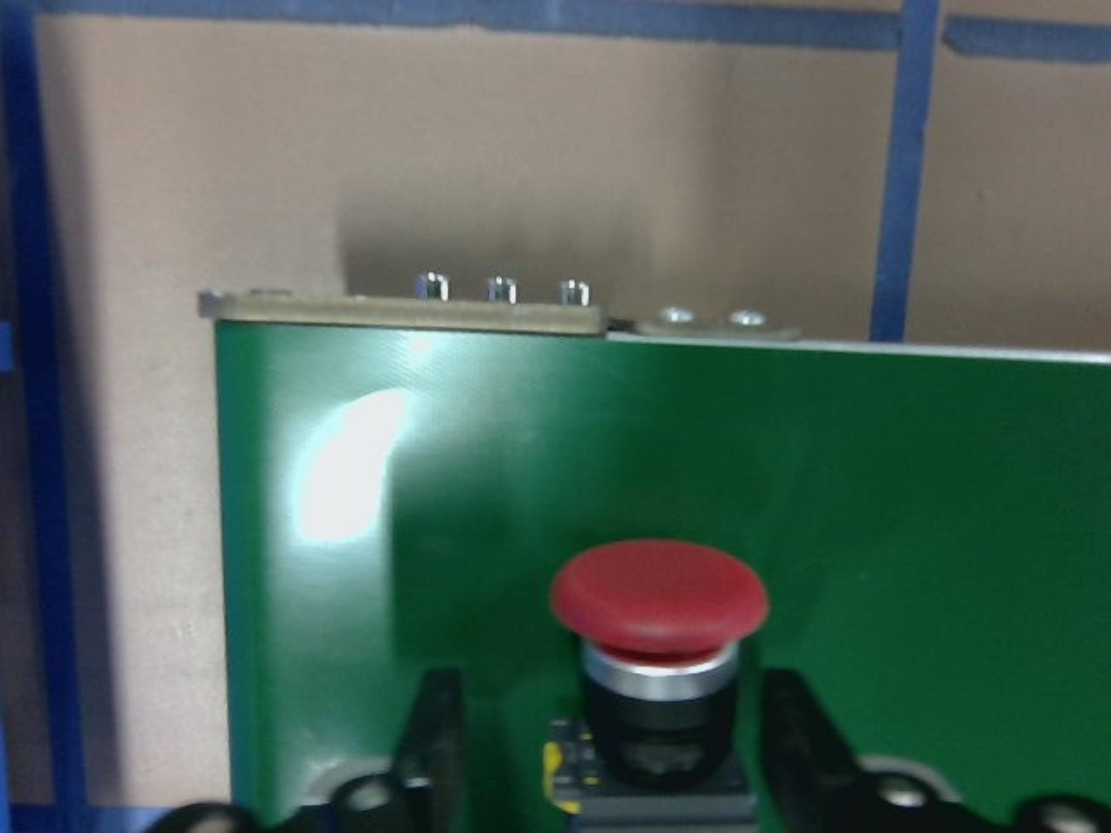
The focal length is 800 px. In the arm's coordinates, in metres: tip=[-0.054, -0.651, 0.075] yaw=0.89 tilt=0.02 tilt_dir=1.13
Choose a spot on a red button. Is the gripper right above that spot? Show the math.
Red button: pixel (672, 599)
Where the gripper would land: (622, 708)
Offset right in the image ≈ 0.007 m
Offset up in the image ≈ 0.028 m
Image right, in the arm's axes = (cos(yaw), sin(yaw)) = (cos(0.89), sin(0.89)) = (0.629, 0.777)
Image up, in the arm's axes = (-sin(yaw), cos(yaw)) = (-0.777, 0.629)
Move = offset right * image right + offset up * image up = 0.007 * (0.629, 0.777) + 0.028 * (-0.777, 0.629) = (-0.017, 0.023) m
Goal = tip + move = (-0.054, -0.651) + (-0.017, 0.023) = (-0.071, -0.628) m
Length of the move = sqrt((-0.017)^2 + 0.023^2) = 0.029 m
Lined up (within 0.02 m)? 0.029 >= 0.02, so no
